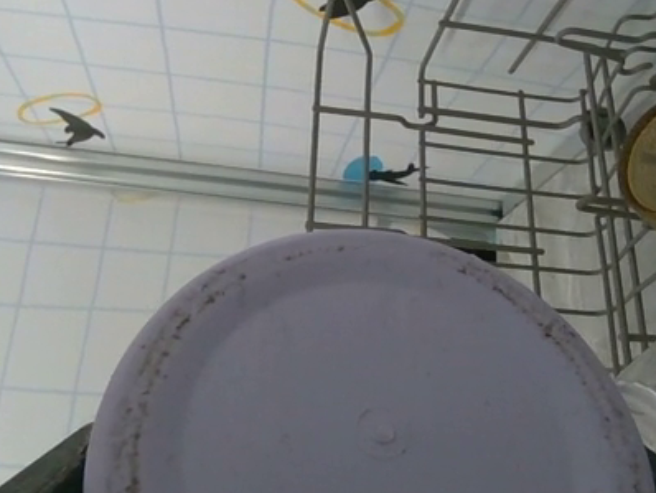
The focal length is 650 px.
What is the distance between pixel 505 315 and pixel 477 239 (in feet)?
2.42

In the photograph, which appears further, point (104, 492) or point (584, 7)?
point (584, 7)

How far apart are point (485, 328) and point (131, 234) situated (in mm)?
703

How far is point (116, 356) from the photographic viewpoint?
70.2cm

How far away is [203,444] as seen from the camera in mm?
73

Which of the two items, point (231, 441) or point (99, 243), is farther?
point (99, 243)

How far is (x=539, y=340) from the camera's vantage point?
83 millimetres

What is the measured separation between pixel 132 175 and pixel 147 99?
5.43 inches

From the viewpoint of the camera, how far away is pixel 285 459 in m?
0.07

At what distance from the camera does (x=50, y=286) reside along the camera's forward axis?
712 millimetres

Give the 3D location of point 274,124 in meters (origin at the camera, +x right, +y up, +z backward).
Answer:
(-0.054, 0.123, -0.647)

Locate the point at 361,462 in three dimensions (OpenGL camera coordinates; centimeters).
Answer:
(0.4, -2.4, -7.3)

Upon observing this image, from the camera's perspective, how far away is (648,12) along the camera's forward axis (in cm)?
43.3

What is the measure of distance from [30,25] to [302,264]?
20.69 inches

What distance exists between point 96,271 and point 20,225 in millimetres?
101

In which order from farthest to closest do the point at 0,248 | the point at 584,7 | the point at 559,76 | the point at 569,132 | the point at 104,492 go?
the point at 0,248
the point at 569,132
the point at 559,76
the point at 584,7
the point at 104,492

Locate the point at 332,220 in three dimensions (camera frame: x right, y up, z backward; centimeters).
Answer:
(0.5, 3.2, -77.0)

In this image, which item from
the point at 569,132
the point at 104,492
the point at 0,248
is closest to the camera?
the point at 104,492

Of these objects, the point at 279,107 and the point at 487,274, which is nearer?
the point at 487,274

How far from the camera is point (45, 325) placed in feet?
2.29

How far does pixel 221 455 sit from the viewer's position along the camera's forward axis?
0.238ft

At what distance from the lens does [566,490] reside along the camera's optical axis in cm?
7.3
